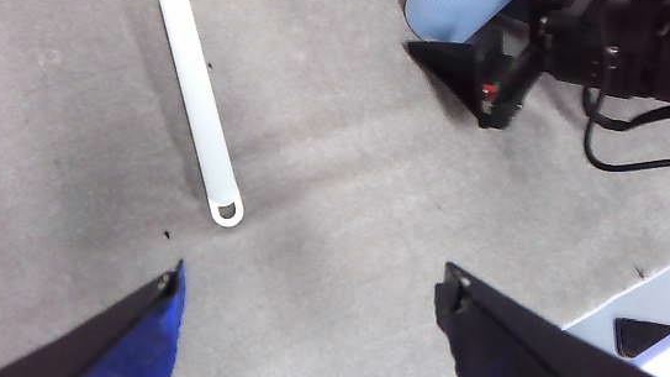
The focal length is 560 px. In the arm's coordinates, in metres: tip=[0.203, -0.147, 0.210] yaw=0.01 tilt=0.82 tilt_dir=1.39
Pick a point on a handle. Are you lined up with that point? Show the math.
Handle: pixel (226, 207)
Going straight down, the gripper lands at: (242, 372)
Gap right in the picture ≈ -0.015 m
Gap up in the picture ≈ 0.094 m
Picture right, in the arm's axes = (cos(yaw), sin(yaw)) = (cos(0.01), sin(0.01)) = (1.000, 0.010)
Picture up, in the arm's axes = (-sin(yaw), cos(yaw)) = (-0.010, 1.000)
Move = gap right · picture right + gap up · picture up = -0.015 · (1.000, 0.010) + 0.094 · (-0.010, 1.000) = (-0.016, 0.094) m
Target = tip + move = (0.203, -0.147) + (-0.016, 0.094) = (0.187, -0.053) m
Distance to move = √((-0.016)² + 0.094²) = 0.095 m
Lined up (within 0.02 m)? 0.095 ≥ 0.02, so no
